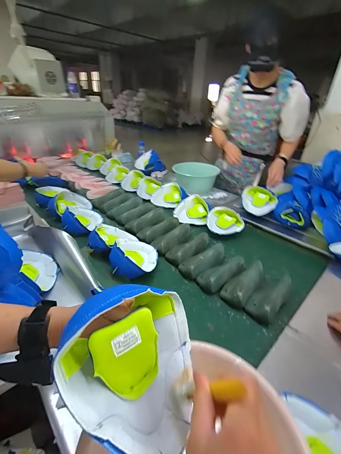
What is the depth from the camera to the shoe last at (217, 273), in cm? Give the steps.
Edge pixels: (201, 289), (243, 258)
True size across the line of sight ≈ 18.8 cm
Size in pixels = √((243 − 201)² + (289 − 258)²) = 52 px
Focal length ≈ 220 px
Depth = focal length × true size / size in pixels = 220 × 18.8 / 52 = 79.5 cm
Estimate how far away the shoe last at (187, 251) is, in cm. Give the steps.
Edge pixels: (167, 260), (208, 235)
True size across the line of sight ≈ 20.0 cm
Size in pixels = √((208 − 167)² + (260 − 235)²) = 48 px
Depth = focal length × true size / size in pixels = 220 × 20.0 / 48 = 91.7 cm
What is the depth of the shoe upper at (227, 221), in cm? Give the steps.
Edge pixels: (206, 224), (244, 224)
True size across the line of sight ≈ 18.8 cm
Size in pixels = 244 − 206 = 38 px
Depth = focal length × true size / size in pixels = 220 × 18.8 / 38 = 108.8 cm
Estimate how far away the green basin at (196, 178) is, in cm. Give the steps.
Edge pixels: (172, 170), (220, 170)
True size across the line of sight ≈ 33.1 cm
Size in pixels = 220 − 172 = 48 px
Depth = focal length × true size / size in pixels = 220 × 33.1 / 48 = 151.7 cm
